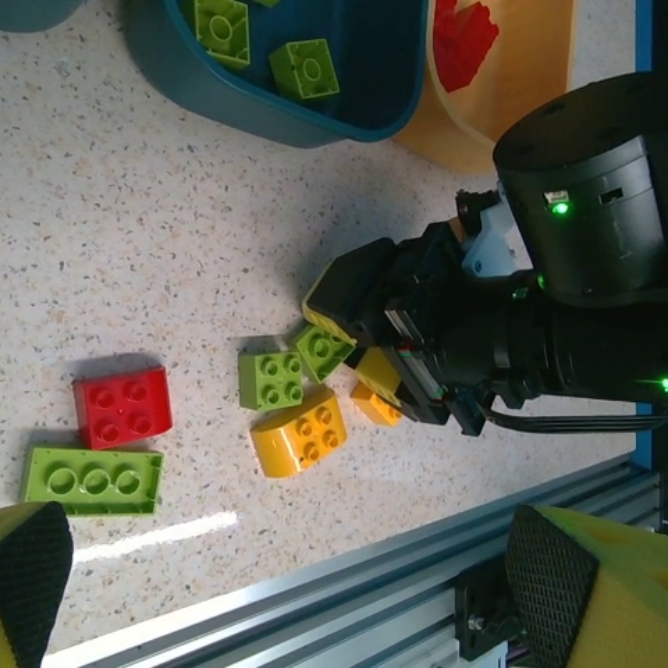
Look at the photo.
Getting the TCP in line with the orange-yellow container at 455,128 takes 102 mm to the right and 34 mm up.
From the fingertips, the distance to the green brick at 91,480 comes to 193 mm.
Measured from the camera, the yellow lego at 301,434 is 317 mm away.
Along the tool axis, the orange-yellow container at 455,128 sits beyond the tool tip by 292 mm.
The left/right gap between the gripper fingers and the yellow lego at 301,434 measures 7 mm to the right.
